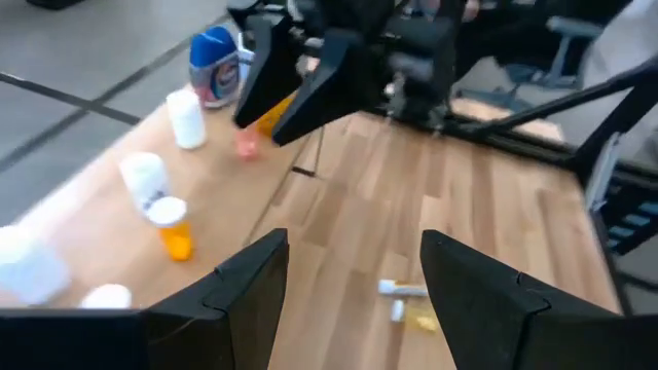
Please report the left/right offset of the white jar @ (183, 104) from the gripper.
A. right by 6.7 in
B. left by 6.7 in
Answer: B
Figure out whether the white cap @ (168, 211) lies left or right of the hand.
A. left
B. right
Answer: A
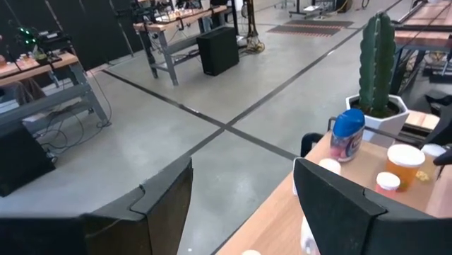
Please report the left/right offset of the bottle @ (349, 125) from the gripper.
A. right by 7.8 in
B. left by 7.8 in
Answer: A
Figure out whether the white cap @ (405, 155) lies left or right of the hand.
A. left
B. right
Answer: B
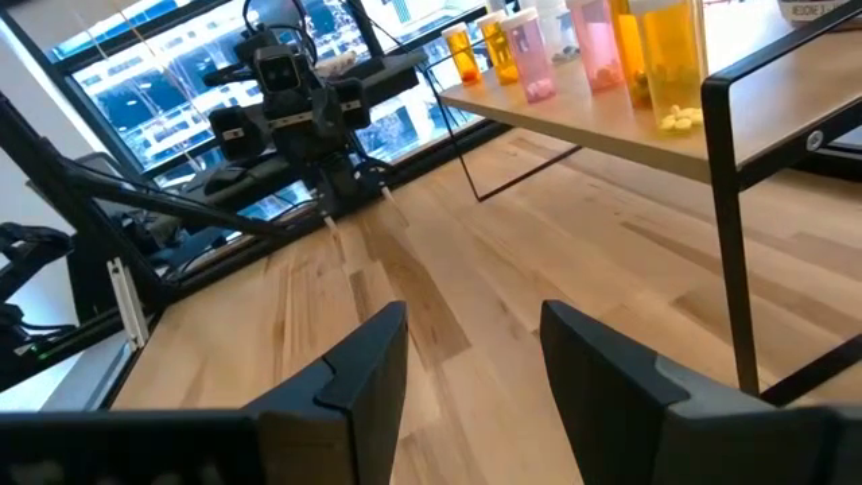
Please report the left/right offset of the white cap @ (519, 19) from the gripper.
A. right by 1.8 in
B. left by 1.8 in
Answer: A
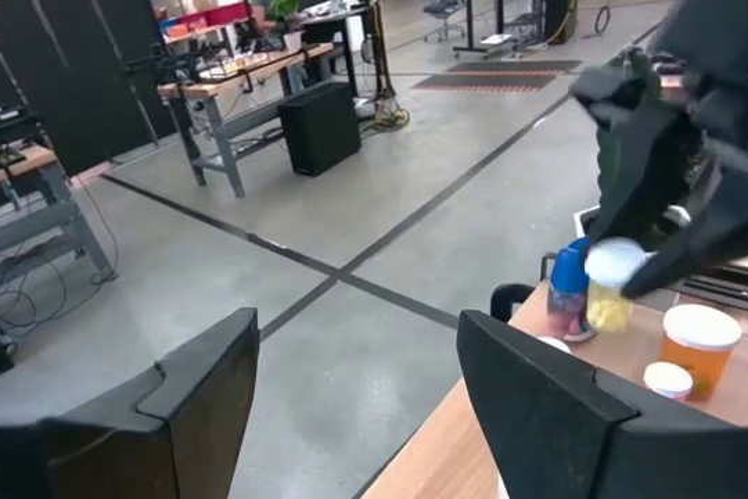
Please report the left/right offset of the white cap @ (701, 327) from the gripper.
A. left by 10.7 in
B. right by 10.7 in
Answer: B
